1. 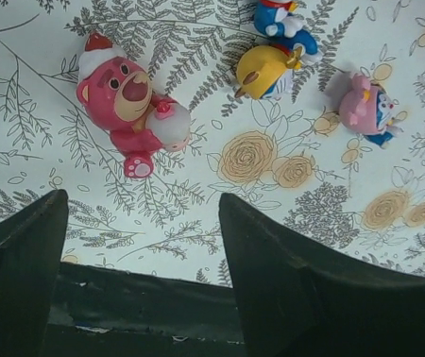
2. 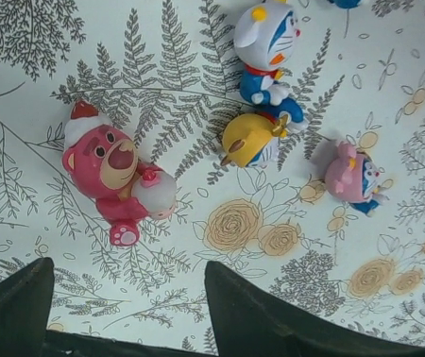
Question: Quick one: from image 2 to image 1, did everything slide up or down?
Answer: Up.

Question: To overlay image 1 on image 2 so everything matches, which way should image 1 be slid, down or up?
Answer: Down.

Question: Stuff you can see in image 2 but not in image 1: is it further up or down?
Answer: Up.

